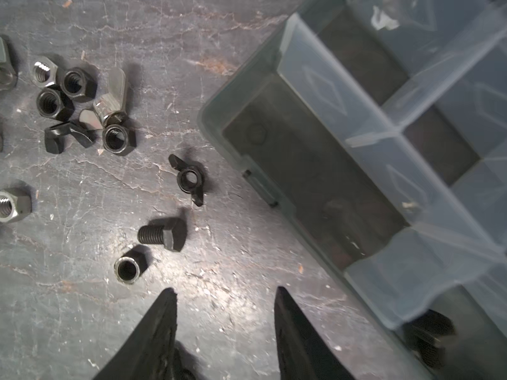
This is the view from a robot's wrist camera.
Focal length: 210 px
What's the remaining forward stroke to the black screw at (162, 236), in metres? Approximately 0.061m.
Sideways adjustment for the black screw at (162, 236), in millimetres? 48mm to the left.
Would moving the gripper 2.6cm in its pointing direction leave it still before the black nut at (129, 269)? Yes.
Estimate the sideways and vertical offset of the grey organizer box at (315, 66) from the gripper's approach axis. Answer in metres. 0.046m to the right, then 0.089m up.
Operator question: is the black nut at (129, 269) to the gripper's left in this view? Yes.
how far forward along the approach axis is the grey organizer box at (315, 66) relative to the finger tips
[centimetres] Approximately 6.3cm.
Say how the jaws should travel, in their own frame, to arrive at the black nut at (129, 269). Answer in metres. 0.079m to the left, then 0.046m down, then 0.062m forward.
